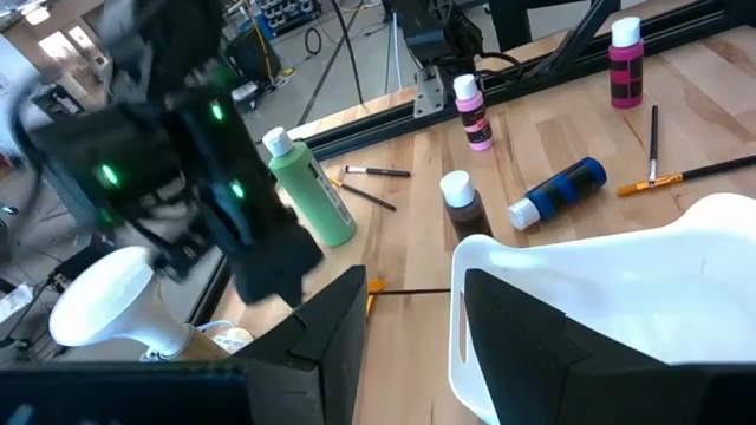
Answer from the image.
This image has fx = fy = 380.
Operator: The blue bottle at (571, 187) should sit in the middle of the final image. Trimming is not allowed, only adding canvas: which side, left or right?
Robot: Right
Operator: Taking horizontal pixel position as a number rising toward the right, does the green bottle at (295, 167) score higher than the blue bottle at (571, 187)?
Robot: No
